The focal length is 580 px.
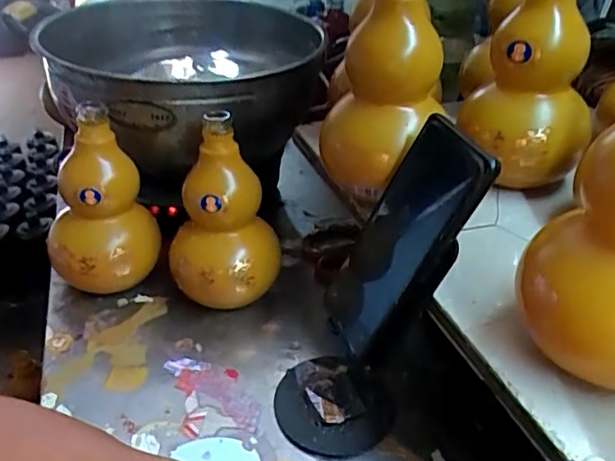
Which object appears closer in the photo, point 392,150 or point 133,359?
point 392,150

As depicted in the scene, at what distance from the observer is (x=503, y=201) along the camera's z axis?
1.571ft

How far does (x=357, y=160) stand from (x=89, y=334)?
27.6cm

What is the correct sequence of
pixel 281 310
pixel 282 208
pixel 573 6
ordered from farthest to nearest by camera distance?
pixel 282 208 > pixel 281 310 > pixel 573 6

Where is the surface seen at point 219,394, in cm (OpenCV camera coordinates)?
(-6.9, 12.8, 45.5)

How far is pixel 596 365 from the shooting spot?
298mm

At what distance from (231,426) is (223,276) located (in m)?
0.134

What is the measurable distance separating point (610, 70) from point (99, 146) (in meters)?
0.492

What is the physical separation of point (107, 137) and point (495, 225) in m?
0.327

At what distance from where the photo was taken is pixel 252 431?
1.411 ft

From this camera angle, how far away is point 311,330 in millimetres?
524

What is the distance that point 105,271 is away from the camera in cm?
51.9

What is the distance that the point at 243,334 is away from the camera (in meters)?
0.516

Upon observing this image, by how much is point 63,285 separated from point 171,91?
210 mm

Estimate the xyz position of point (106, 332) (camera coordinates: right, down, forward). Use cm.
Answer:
(-17.7, 9.0, 51.3)

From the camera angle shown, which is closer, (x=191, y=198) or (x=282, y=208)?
(x=191, y=198)

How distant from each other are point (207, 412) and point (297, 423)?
0.227 ft

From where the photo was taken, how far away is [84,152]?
489mm

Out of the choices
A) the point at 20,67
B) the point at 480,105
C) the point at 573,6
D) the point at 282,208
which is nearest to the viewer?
the point at 573,6

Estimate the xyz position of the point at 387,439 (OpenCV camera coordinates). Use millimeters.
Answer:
(59, 152, 425)

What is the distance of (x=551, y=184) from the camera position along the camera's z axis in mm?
472

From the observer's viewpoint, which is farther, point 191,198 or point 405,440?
point 191,198

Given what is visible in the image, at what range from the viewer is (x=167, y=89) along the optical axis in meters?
0.534
